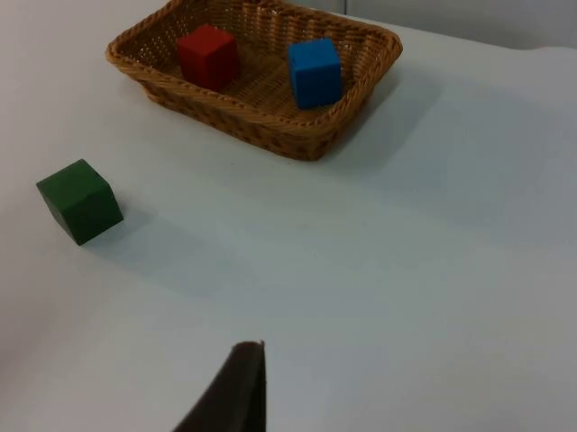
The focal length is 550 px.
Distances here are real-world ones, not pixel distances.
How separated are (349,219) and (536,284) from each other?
0.555ft

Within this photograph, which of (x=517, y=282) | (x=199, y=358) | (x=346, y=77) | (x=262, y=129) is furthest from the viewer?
(x=346, y=77)

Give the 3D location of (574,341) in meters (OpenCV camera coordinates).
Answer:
(0.220, 0.084, 0.425)

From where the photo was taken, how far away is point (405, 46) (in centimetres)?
70.5

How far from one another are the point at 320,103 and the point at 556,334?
1.099 feet

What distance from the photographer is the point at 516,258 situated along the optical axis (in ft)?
1.572

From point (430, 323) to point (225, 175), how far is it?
0.255 metres

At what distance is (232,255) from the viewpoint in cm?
49.8

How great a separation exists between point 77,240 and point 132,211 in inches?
2.30

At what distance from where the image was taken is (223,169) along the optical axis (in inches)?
22.56

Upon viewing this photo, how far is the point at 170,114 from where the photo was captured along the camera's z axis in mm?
637

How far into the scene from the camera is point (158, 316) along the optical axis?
45.9 centimetres

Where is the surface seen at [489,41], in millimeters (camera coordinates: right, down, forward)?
(266, -250, 729)

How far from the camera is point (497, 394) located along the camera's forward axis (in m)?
0.400

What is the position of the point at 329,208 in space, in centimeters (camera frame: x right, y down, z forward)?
(4.1, -2.3, 53.0)

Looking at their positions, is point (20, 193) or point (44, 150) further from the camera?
point (44, 150)

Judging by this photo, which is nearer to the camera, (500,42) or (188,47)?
(188,47)

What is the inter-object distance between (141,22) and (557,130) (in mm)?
482

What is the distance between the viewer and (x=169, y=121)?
0.628 meters

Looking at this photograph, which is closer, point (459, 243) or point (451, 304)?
point (451, 304)

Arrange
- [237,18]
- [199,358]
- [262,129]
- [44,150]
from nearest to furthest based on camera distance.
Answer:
[199,358]
[262,129]
[44,150]
[237,18]

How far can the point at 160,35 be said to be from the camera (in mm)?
663

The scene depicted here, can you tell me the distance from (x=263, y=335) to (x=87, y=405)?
140mm
